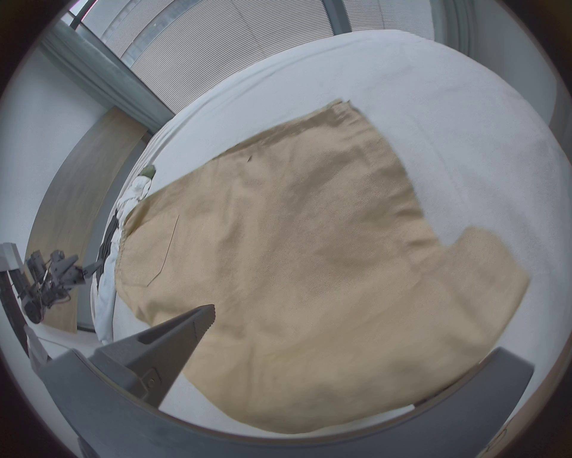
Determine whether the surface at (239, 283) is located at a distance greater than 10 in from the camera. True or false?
false
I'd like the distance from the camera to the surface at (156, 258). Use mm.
166 mm
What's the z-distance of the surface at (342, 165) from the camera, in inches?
4.5 in
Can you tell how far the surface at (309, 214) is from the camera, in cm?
11.4 cm
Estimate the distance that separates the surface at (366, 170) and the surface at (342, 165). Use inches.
0.8 in
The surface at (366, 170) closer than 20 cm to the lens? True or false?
true
